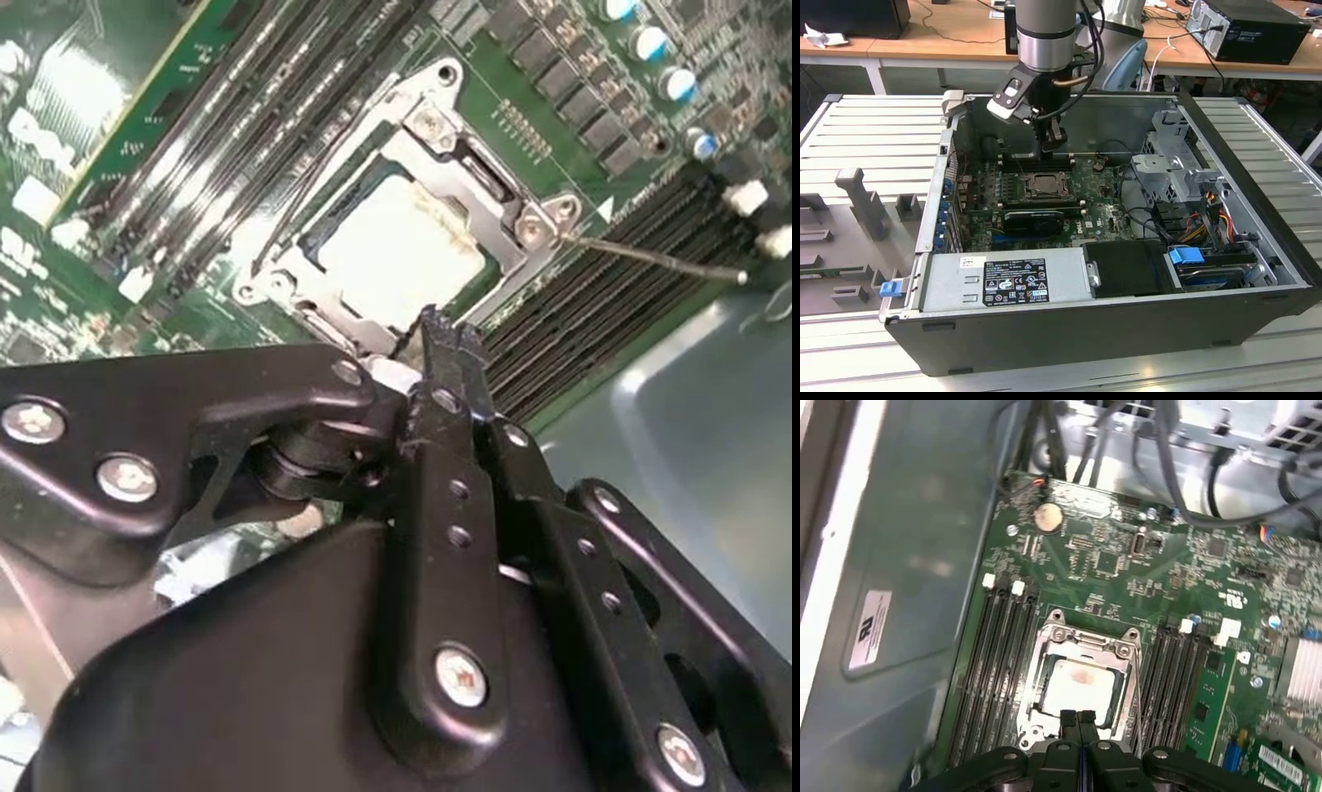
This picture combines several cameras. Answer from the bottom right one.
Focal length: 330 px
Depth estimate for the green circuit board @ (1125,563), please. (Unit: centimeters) 23cm
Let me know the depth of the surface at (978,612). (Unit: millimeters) 233mm
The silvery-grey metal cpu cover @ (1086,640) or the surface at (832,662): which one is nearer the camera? The surface at (832,662)
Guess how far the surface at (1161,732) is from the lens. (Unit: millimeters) 226mm
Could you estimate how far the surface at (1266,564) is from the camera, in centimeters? 23cm
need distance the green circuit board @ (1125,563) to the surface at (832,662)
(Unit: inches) 7in
